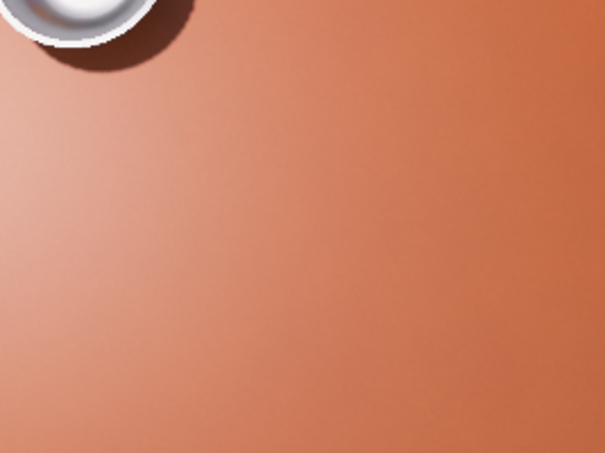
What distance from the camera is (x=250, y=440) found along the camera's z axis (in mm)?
749

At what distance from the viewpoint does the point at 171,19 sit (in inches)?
31.17

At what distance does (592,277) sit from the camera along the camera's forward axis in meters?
0.750

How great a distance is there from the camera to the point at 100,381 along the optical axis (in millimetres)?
760

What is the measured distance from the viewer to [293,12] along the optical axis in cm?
78.7

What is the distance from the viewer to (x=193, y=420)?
0.753 metres
